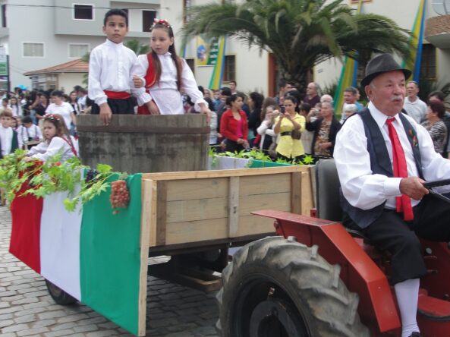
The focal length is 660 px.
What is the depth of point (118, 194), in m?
4.60
